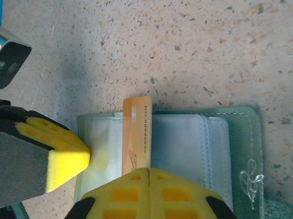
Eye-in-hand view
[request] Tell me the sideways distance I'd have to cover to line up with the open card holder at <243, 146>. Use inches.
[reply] 1.8 right
